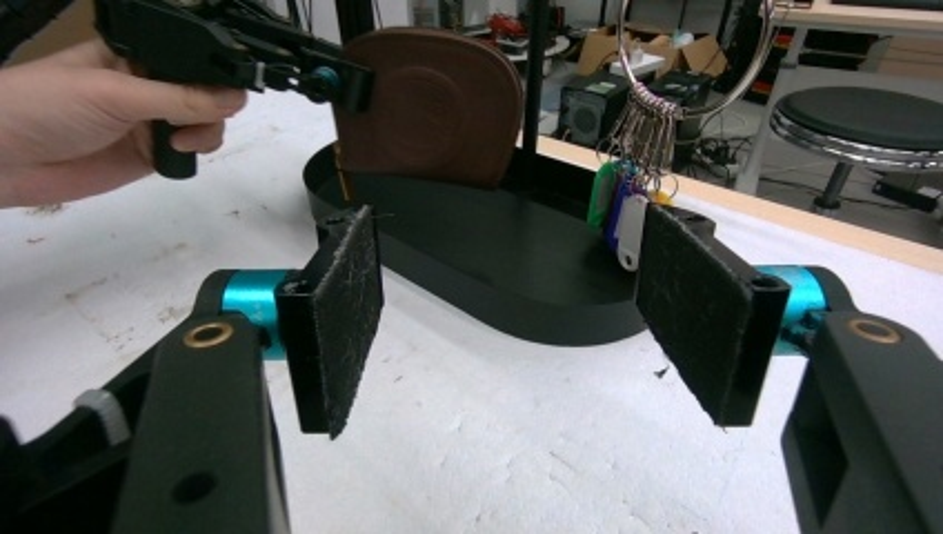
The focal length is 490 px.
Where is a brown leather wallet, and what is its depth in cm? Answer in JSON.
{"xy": [437, 127], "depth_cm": 27.6}
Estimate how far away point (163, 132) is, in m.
0.280
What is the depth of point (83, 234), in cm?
35.6
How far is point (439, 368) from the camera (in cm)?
25.1
